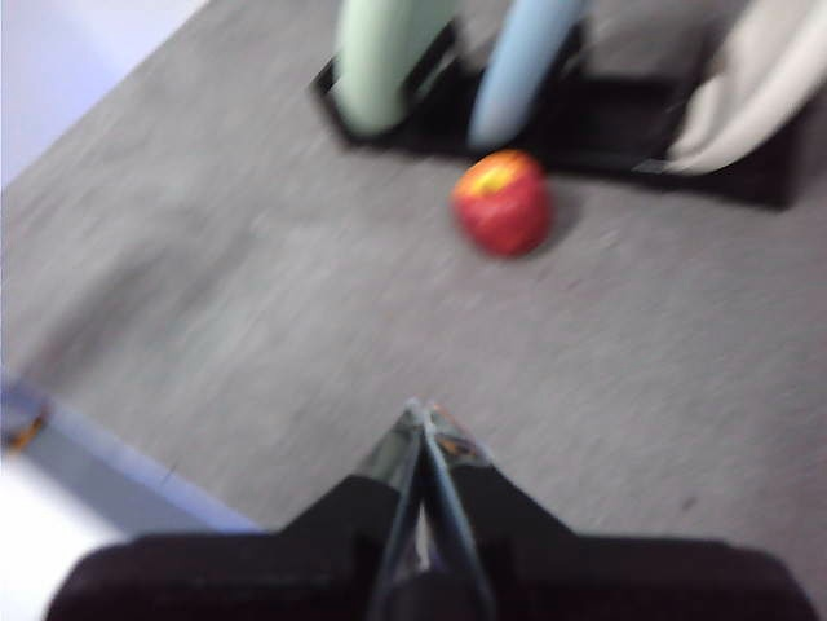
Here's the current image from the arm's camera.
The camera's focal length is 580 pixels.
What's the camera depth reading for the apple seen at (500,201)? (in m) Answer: Approx. 0.405 m
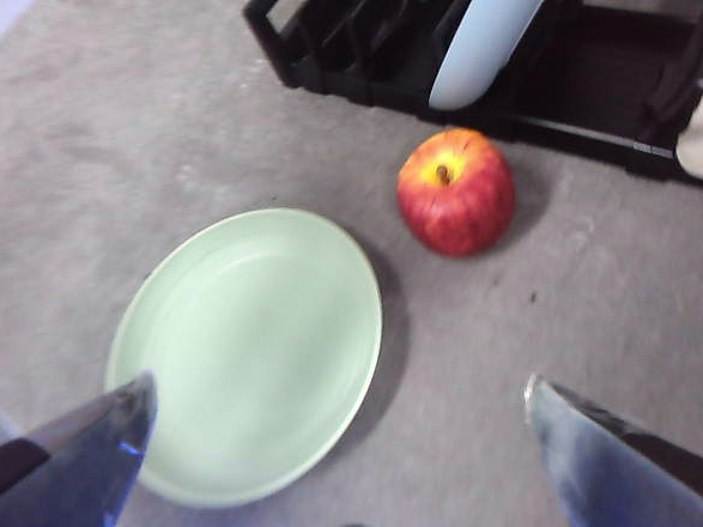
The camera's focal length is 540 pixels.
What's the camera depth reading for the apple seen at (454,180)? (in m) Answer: Approx. 0.312 m
